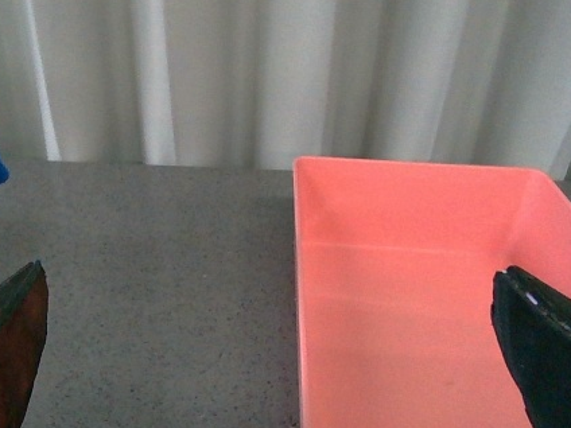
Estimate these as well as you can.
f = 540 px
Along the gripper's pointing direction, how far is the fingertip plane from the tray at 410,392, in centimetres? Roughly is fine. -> 19 centimetres forward.
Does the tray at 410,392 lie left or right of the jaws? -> Pretty sure it's right.
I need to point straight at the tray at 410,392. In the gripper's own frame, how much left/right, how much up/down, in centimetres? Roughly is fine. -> You'd move 14 centimetres right and 29 centimetres down.
